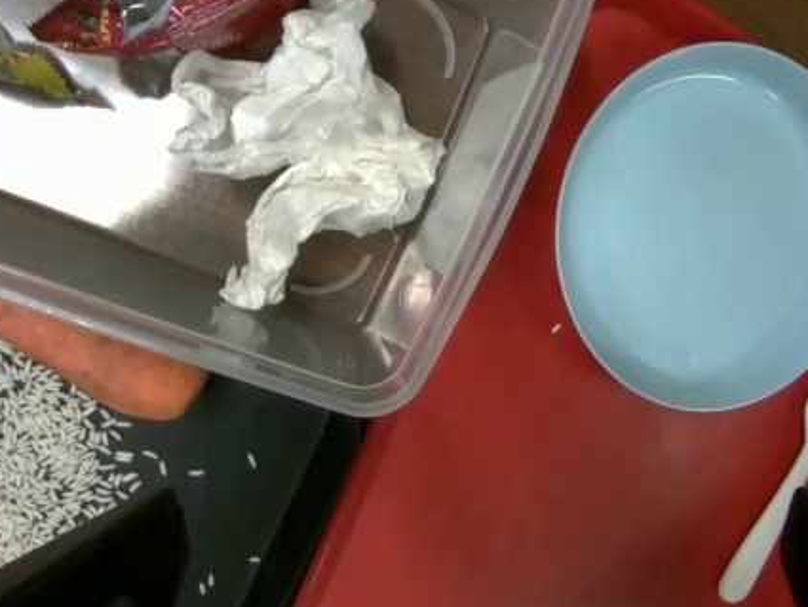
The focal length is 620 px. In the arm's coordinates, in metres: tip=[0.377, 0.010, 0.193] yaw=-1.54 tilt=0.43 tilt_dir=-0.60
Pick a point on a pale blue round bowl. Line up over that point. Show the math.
Pale blue round bowl: pixel (713, 214)
Where the gripper would land: (398, 370)
Offset right in the image: about 0.180 m
Offset up in the image: about 0.055 m
Image right, in the arm's axes = (cos(yaw), sin(yaw)) = (cos(-1.54), sin(-1.54)) = (0.031, -1.000)
Image up, in the arm's axes = (-sin(yaw), cos(yaw)) = (1.000, 0.031)
Move = offset right * image right + offset up * image up = 0.180 * (0.031, -1.000) + 0.055 * (1.000, 0.031) = (0.061, -0.178) m
Target = tip + move = (0.377, 0.010) + (0.061, -0.178) = (0.438, -0.168) m
Length of the move = sqrt(0.061^2 + (-0.178)^2) = 0.188 m
Lined up already (within 0.02 m)? 0.188 >= 0.02, so no
